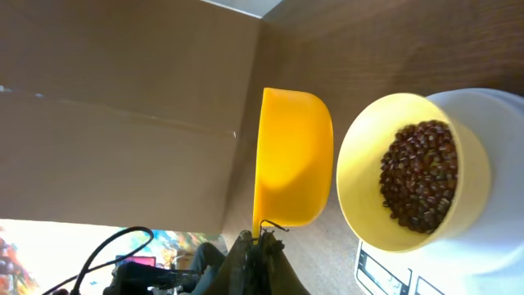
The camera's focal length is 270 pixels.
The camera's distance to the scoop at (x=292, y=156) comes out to 11 cm.
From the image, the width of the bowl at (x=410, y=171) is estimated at 12 cm.
